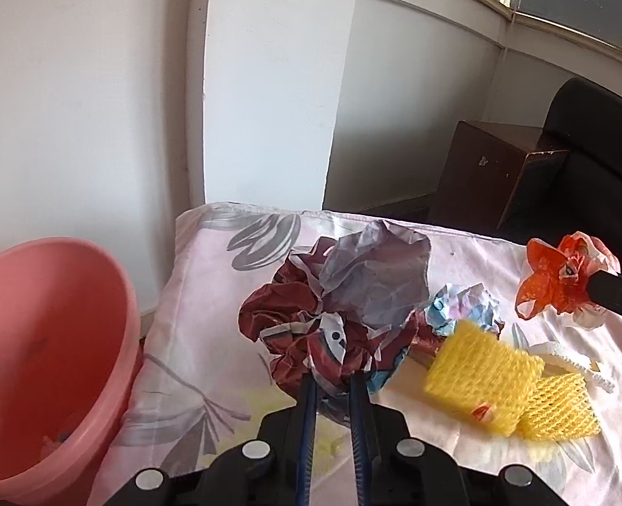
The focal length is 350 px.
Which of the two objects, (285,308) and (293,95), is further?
(293,95)

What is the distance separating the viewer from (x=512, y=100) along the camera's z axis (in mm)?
1211

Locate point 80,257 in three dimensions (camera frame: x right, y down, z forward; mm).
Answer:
(-196, -3, 250)

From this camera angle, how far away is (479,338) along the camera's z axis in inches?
8.23

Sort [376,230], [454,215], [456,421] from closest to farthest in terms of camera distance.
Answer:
[376,230] → [456,421] → [454,215]

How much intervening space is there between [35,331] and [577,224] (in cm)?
125.6

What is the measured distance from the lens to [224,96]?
50.4 cm

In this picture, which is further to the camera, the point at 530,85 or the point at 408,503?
the point at 530,85

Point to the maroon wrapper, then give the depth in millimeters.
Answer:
(313, 330), 125 millimeters

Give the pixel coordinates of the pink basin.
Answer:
(19, 364)

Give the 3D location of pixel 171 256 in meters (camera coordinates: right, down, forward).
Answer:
(-0.312, 0.001, 0.737)

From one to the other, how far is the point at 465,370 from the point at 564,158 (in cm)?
99.7

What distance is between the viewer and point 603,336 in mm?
277

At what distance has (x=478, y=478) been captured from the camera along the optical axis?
6.3 cm

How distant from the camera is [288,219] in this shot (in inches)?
13.49

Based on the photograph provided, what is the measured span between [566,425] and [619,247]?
0.93m

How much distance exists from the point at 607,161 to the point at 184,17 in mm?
1168

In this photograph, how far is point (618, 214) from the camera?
29.14 inches

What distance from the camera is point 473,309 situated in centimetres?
26.6
